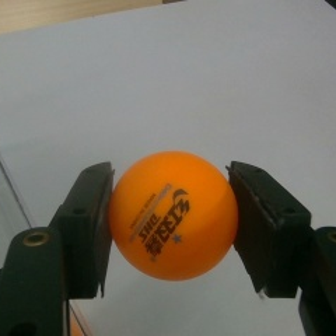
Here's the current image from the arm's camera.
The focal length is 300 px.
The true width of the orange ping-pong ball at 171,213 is 4 centimetres.
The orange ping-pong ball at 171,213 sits 8 centimetres from the camera.
